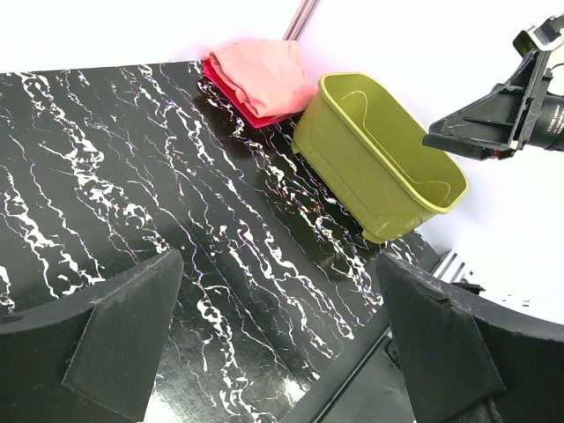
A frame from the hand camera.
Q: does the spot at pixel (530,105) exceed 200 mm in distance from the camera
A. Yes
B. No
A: A.
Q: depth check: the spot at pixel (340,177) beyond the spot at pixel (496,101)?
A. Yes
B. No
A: A.
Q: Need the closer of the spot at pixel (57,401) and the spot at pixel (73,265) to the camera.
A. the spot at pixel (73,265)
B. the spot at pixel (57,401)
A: B.
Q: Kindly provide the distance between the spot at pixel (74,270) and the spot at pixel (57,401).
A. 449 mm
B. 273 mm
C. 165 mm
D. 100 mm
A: A.
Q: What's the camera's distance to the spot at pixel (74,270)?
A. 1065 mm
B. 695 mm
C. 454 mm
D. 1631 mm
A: C.
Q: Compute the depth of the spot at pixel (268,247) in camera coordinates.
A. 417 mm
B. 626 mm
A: B.
